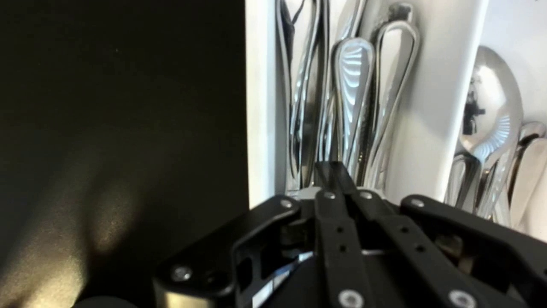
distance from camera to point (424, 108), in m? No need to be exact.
about 0.17 m
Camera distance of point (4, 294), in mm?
about 239 mm
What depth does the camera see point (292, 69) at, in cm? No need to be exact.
about 17 cm
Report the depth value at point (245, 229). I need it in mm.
about 105 mm
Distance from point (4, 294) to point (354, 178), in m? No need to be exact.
about 0.28 m
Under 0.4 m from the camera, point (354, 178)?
yes
